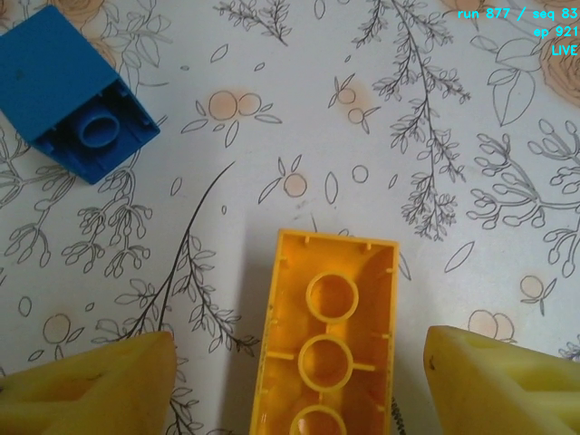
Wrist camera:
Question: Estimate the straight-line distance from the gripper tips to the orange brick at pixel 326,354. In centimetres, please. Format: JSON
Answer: {"estimate_cm": 0.8}

